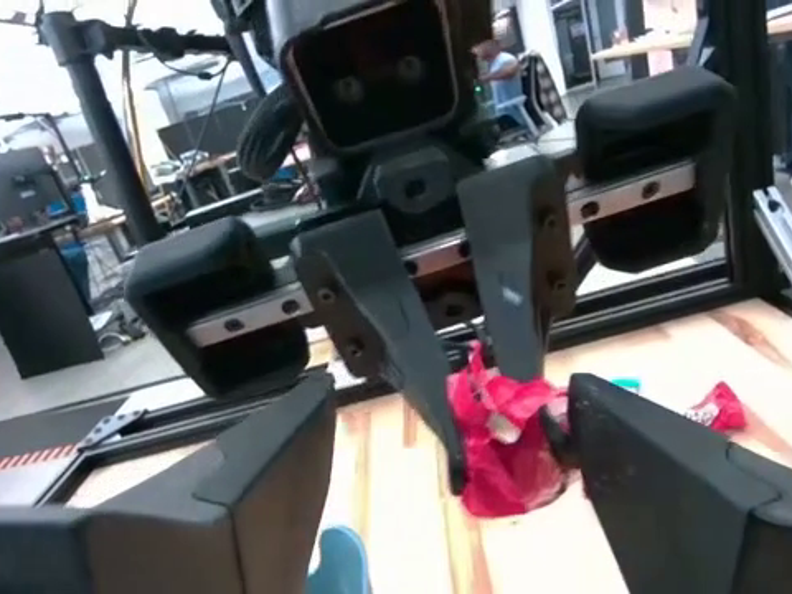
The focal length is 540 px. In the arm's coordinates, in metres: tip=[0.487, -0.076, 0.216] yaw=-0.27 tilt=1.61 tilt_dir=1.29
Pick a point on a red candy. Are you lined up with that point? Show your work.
Red candy: pixel (509, 446)
Where the gripper would land, going straight down: (460, 416)
Gap right in the picture ~ 0.008 m
Gap up in the picture ~ -0.005 m
Picture right, in the arm's axes = (cos(yaw), sin(yaw)) = (cos(-0.27), sin(-0.27)) = (0.964, -0.267)
Picture up, in the arm's axes = (-sin(yaw), cos(yaw)) = (0.267, 0.964)
Move = gap right * picture right + gap up * picture up = 0.008 * (0.964, -0.267) + (-0.005) * (0.267, 0.964) = (0.006, -0.007) m
Goal = tip + move = (0.487, -0.076) + (0.006, -0.007) = (0.493, -0.083) m
Distance to move = sqrt(0.006**2 + (-0.007)**2) = 0.009 m
Lined up (within 0.02 m)? 0.009 < 0.02, so yes
